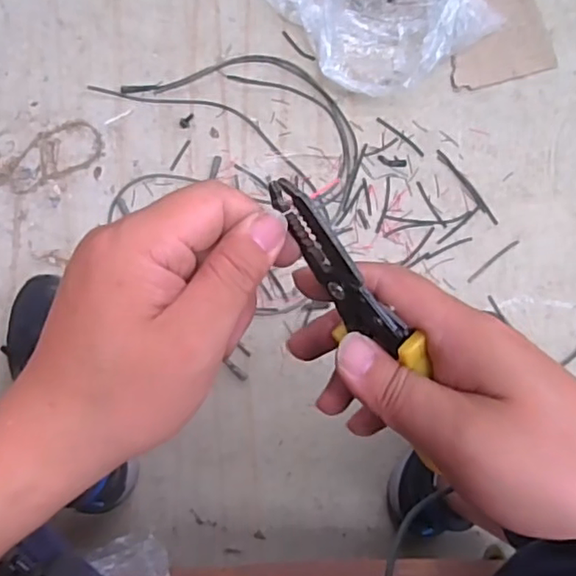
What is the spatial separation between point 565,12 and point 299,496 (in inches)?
30.79

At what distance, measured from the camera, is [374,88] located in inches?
28.81

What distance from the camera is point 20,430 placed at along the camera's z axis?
19.3 cm

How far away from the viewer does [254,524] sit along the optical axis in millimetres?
747

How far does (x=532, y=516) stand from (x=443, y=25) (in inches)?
24.30

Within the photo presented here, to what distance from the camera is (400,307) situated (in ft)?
0.74

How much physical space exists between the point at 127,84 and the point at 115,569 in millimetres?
571

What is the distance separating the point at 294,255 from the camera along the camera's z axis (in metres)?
0.23

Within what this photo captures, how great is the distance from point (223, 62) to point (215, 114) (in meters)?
0.08

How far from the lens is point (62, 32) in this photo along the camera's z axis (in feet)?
2.45

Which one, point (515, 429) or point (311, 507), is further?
point (311, 507)

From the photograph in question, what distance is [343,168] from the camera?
30.52 inches

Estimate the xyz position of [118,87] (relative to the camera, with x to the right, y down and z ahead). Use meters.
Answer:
(-0.226, -0.268, 0.749)

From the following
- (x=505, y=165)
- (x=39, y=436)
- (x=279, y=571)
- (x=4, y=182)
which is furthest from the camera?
(x=505, y=165)

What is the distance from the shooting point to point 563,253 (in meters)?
0.81

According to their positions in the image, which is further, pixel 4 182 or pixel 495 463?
pixel 4 182

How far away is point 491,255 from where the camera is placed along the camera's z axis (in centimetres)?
79.6

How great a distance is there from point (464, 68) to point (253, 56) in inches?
11.86

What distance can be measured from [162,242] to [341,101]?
0.65 m

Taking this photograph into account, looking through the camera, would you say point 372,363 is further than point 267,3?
No

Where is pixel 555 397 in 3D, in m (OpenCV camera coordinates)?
(0.090, 0.036, 0.198)

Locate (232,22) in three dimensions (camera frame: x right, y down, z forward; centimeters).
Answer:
(-7.7, -36.8, 77.1)

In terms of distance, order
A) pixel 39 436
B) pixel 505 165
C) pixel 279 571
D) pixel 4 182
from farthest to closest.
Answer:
1. pixel 505 165
2. pixel 4 182
3. pixel 279 571
4. pixel 39 436
